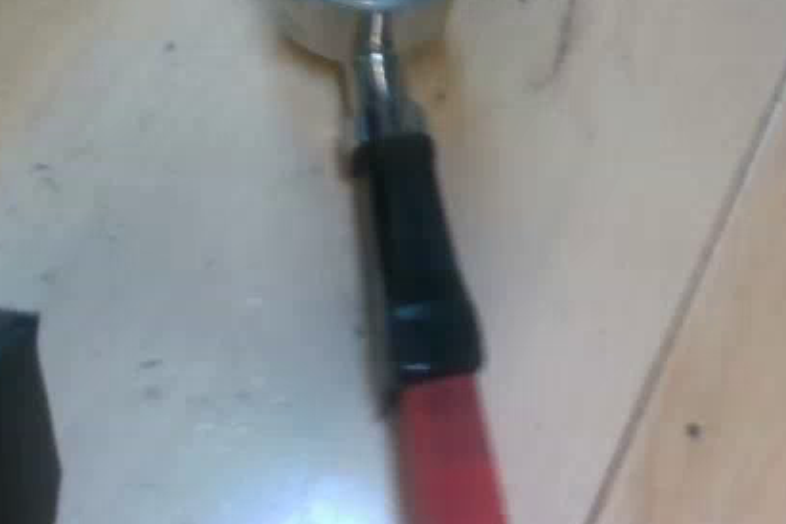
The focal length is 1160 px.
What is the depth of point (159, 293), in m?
0.322
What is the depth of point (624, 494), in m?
0.321
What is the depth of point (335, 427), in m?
0.315
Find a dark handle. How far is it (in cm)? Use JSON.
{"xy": [435, 343], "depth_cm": 30.0}
